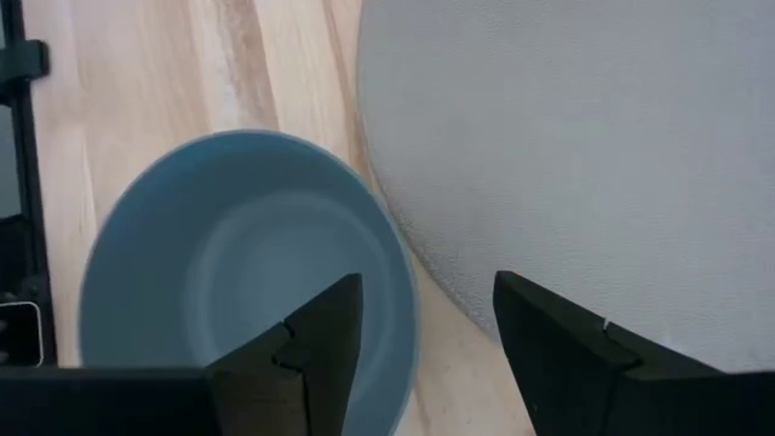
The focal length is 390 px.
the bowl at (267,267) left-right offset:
left 80 millimetres
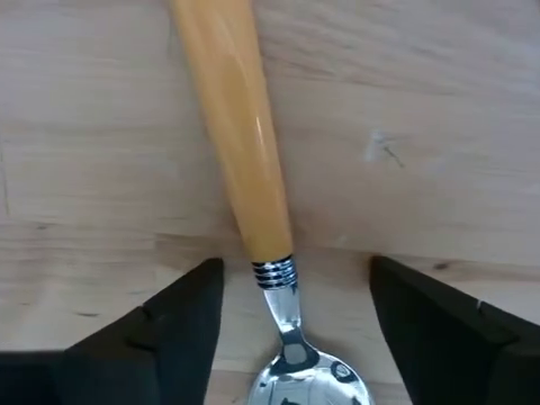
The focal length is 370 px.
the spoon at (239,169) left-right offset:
left 15 millimetres
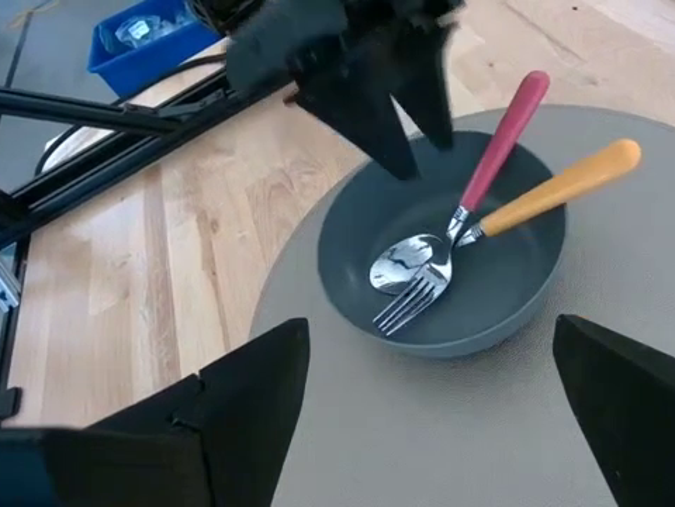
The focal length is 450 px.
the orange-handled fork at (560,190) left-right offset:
right 88 millimetres
